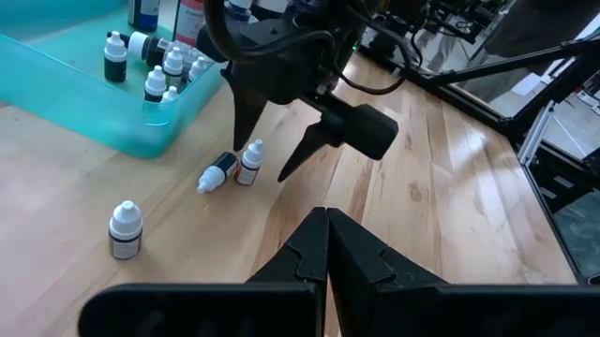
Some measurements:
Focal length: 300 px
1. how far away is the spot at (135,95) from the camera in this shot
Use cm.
31.2
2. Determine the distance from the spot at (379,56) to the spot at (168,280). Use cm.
66.1
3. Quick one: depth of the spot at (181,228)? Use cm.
23.2
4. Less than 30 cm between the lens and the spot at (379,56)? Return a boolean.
false
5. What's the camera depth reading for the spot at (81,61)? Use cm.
31.4
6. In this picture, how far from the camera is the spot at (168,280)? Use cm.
20.2
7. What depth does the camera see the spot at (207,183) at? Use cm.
25.4
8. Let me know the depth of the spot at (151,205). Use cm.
23.5
